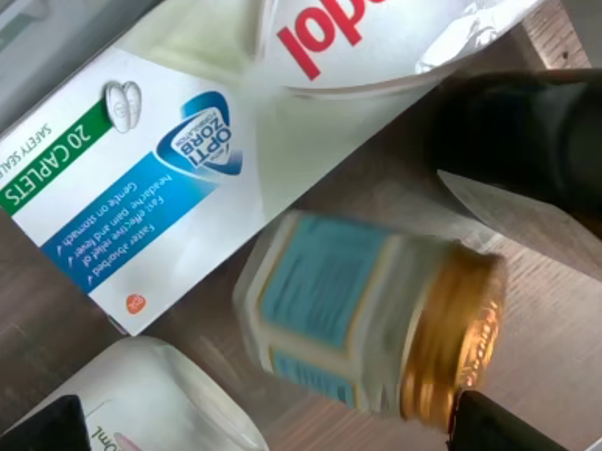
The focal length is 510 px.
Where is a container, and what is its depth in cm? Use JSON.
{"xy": [372, 302], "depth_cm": 10.1}
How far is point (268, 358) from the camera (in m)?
0.12
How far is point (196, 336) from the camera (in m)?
0.15
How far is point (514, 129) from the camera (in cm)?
10.4
